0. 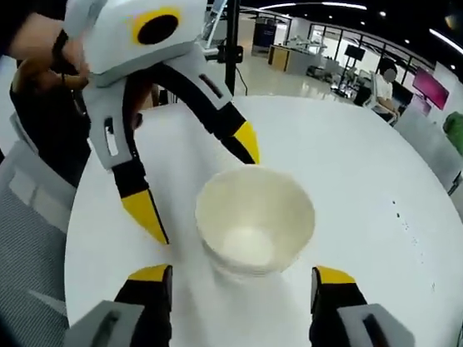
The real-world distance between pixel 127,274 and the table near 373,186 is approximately 0.460 meters.
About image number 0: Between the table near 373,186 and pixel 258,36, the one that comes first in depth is the table near 373,186.
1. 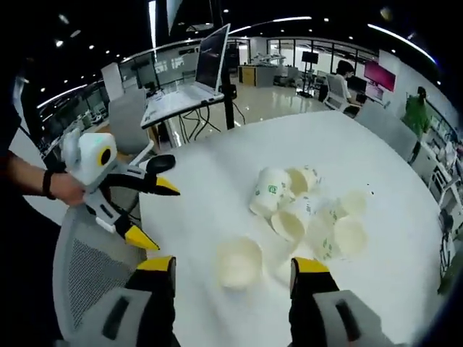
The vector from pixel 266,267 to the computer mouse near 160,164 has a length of 0.387 meters.
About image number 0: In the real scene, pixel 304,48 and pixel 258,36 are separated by 1.638 meters, point to point.
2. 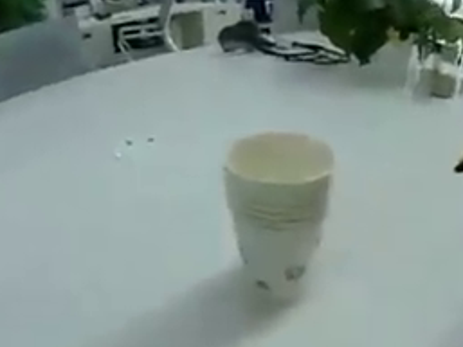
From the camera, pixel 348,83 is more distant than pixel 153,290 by 0.505 meters.
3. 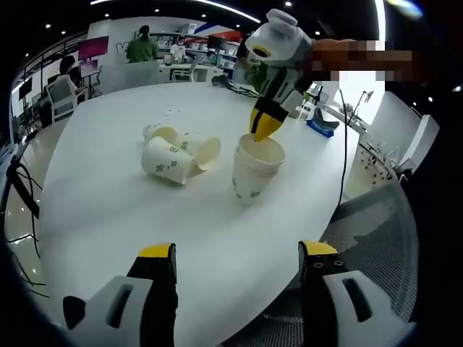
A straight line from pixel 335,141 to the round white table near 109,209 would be 0.983 meters long.
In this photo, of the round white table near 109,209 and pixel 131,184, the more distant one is pixel 131,184.
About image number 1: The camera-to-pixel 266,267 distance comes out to 0.235 meters.
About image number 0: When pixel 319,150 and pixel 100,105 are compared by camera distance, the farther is pixel 319,150.
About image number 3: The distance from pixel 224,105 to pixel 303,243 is 0.706 meters.
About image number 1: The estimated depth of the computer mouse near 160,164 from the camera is 0.413 meters.
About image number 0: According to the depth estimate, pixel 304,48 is 3.427 meters from the camera.
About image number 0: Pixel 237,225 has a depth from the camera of 0.133 meters.
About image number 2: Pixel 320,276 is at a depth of 0.308 meters.
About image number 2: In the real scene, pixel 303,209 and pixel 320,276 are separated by 0.105 meters, point to point.
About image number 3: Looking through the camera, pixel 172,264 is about 0.082 meters away.
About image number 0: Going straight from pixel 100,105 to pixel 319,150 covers 0.381 meters.
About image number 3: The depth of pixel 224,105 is 0.683 meters.
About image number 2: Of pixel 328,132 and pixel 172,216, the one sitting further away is pixel 328,132.
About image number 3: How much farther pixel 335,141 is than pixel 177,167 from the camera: 0.482 meters.
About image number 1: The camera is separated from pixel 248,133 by 0.535 meters.
